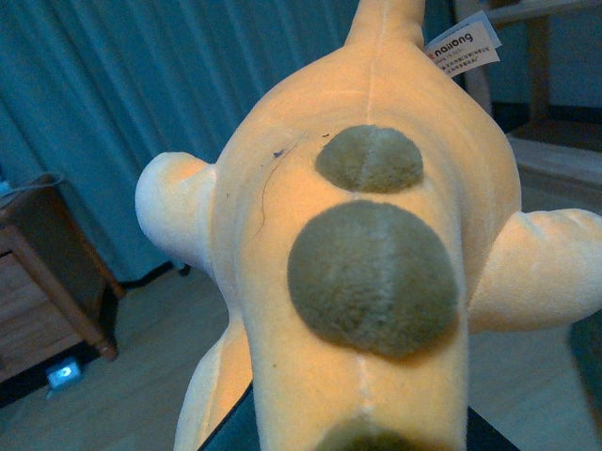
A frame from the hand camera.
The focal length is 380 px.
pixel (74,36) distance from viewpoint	107.5 cm.
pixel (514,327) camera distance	11.9 cm.
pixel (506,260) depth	11.5 cm.
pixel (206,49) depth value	123.7 cm.
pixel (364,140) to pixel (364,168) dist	0.6 cm.
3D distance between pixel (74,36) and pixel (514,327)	134.0 cm.
